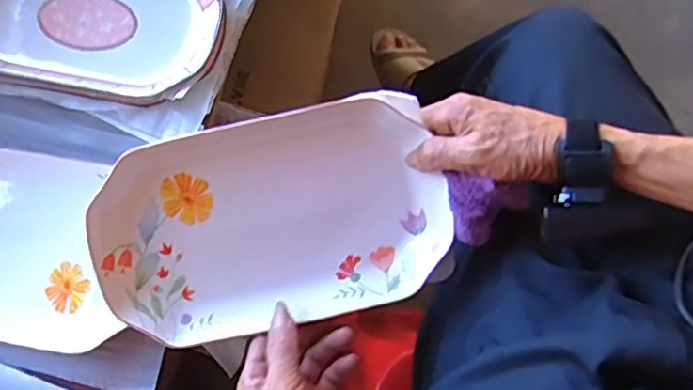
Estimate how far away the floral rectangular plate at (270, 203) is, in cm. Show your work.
Opposite edges: (92, 263), (445, 180)
Real size ~ 30.6 cm
Size in the image = sqrt((445 - 92)**2 + (263 - 180)**2) = 363 px
Focal length ~ 600 px
Depth = focal length * real size / size in the image = 600 * 30.6 / 363 = 50.6 cm
